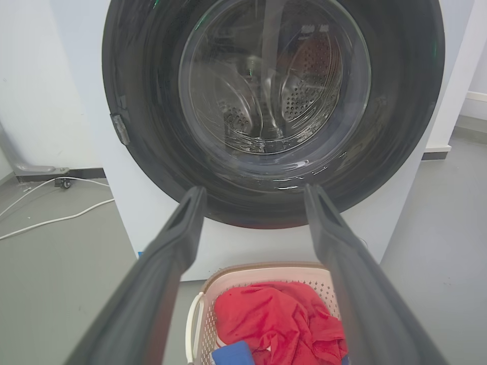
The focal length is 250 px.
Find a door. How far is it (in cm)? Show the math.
Location: (400, 102)
Endpoints: (110, 114), (431, 114)
Size in the image = 431 - 110 = 321 px
Actual size ≈ 48.7 cm
Distance = focal length · actual size / size in the image = 250 · 48.7 / 321 = 37.9 cm
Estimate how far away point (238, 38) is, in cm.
37.5
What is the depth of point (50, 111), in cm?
92.4
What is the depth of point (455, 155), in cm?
126.4
